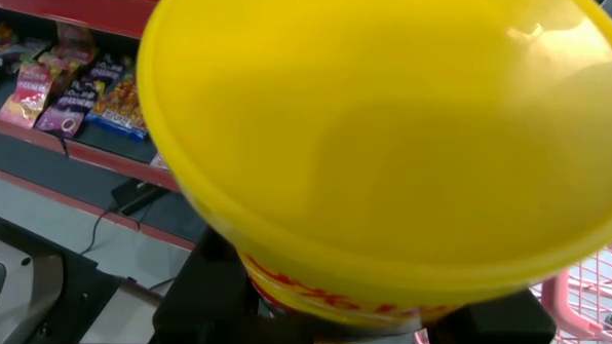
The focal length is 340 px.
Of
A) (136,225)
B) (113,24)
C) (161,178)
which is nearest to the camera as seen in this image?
(113,24)

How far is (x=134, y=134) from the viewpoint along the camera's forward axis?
2.368 feet

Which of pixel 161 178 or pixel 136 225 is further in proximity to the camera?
pixel 136 225

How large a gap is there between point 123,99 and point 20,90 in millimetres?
287

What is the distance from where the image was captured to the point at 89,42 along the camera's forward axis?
892 mm

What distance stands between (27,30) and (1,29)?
0.221 ft

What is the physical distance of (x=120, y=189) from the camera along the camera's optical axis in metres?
1.114

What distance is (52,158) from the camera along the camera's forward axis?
1216 millimetres

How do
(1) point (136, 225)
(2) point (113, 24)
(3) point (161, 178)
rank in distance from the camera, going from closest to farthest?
(2) point (113, 24)
(3) point (161, 178)
(1) point (136, 225)

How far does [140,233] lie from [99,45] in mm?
619

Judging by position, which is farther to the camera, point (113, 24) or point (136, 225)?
point (136, 225)

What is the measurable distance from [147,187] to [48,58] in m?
0.451

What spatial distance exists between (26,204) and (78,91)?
703mm

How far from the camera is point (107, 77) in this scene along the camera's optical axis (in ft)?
2.703

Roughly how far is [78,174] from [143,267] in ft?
1.343

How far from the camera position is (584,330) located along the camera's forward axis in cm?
33.4

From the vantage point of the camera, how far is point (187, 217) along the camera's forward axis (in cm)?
113.7

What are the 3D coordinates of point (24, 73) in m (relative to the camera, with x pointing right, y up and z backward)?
(-0.695, 0.243, -0.820)

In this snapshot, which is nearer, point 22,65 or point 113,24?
point 113,24

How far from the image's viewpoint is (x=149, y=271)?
112.0cm

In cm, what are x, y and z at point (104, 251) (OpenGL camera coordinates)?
(-70.0, -27.5, -115.5)

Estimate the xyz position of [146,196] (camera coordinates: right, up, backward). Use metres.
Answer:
(-0.531, -0.082, -1.110)

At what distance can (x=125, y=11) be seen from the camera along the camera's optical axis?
309 mm
